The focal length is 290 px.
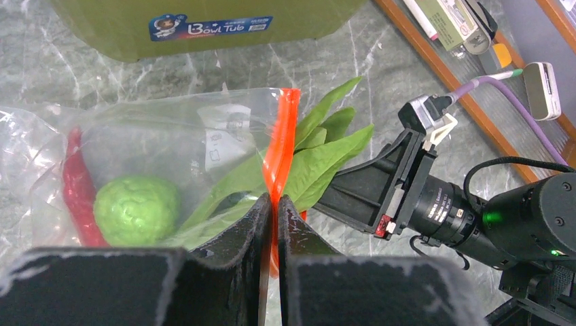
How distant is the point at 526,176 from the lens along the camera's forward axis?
510 mm

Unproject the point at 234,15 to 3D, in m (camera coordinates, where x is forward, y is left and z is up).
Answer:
(0.275, 0.049, 0.141)

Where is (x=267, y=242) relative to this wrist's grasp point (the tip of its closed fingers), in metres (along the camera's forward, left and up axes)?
(-0.046, 0.001, -0.010)

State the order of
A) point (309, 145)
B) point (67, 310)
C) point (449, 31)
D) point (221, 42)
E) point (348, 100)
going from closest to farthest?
point (67, 310) → point (309, 145) → point (221, 42) → point (348, 100) → point (449, 31)

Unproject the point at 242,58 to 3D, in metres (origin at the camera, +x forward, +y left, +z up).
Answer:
(0.379, 0.058, 0.139)

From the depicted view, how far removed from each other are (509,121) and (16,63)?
0.723 metres

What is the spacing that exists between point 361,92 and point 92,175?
0.360 metres

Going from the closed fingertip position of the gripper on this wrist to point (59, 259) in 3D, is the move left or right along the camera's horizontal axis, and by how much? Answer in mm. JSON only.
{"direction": "left", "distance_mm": 21}

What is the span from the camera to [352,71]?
43.6 centimetres

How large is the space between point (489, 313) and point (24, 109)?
664mm

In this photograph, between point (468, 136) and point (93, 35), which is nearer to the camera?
point (93, 35)

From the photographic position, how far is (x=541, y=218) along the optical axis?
7.58 inches

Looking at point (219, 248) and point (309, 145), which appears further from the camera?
point (309, 145)

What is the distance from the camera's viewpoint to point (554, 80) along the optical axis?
1.721ft

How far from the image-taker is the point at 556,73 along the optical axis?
0.558m

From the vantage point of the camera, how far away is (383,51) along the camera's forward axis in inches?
18.21

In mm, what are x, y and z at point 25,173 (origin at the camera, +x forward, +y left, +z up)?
(282, 255, -8)

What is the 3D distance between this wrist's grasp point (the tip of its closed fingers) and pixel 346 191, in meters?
0.131

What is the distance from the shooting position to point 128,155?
0.315 meters

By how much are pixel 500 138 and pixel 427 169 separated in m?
0.346

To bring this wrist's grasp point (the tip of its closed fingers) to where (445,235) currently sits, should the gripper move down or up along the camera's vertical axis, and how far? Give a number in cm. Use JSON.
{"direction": "down", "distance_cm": 4.5}

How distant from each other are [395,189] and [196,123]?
0.233 m

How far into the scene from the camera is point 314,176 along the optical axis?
0.233 m

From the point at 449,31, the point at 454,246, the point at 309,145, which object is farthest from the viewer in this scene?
the point at 449,31

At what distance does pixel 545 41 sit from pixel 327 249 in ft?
2.396

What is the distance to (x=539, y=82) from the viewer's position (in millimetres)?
517

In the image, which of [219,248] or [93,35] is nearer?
[219,248]
